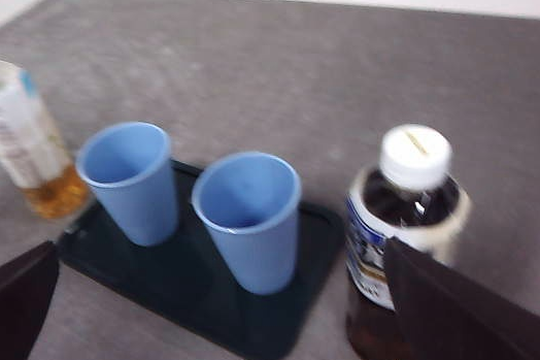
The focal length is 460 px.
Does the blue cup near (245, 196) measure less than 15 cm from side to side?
yes

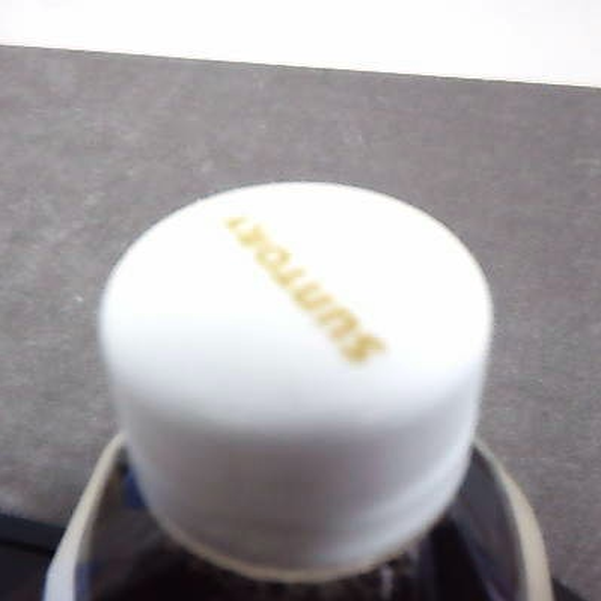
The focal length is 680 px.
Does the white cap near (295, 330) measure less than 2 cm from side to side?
no

